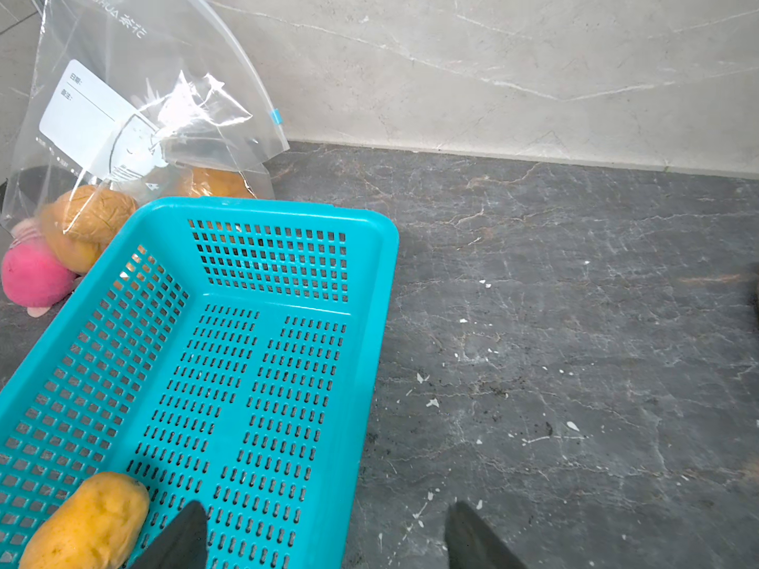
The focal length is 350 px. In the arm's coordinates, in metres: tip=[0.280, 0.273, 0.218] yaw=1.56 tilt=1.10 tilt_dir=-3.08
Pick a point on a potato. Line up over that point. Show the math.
Potato: pixel (82, 545)
Where the gripper would land: (368, 564)
Error right in the picture ≈ -0.193 m
Error up in the picture ≈ 0.006 m
Picture right, in the arm's axes = (cos(yaw), sin(yaw)) = (cos(1.56), sin(1.56)) = (0.011, 1.000)
Picture up, in the arm's axes = (-sin(yaw), cos(yaw)) = (-1.000, 0.011)
Move = error right · picture right + error up · picture up = -0.193 · (0.011, 1.000) + 0.006 · (-1.000, 0.011) = (-0.008, -0.193) m
New position = tip + move = (0.280, 0.273) + (-0.008, -0.193) = (0.272, 0.080) m
Distance to move = √((-0.008)² + (-0.193)²) = 0.193 m
Lined up before the move (within 0.02 m)? 0.193 ≥ 0.02, so no
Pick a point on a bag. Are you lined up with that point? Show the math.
Bag: pixel (151, 119)
Where the gripper would land: (368, 564)
Error right in the picture ≈ -0.180 m
Error up in the picture ≈ 0.318 m
Picture right, in the arm's axes = (cos(yaw), sin(yaw)) = (cos(1.56), sin(1.56)) = (0.011, 1.000)
Picture up, in the arm's axes = (-sin(yaw), cos(yaw)) = (-1.000, 0.011)
Move = error right · picture right + error up · picture up = -0.180 · (0.011, 1.000) + 0.318 · (-1.000, 0.011) = (-0.320, -0.177) m
New position = tip + move = (0.280, 0.273) + (-0.320, -0.177) = (-0.040, 0.096) m
Distance to move = √((-0.320)² + (-0.177)²) = 0.366 m
Lined up (within 0.02 m)? 0.366 ≥ 0.02, so no
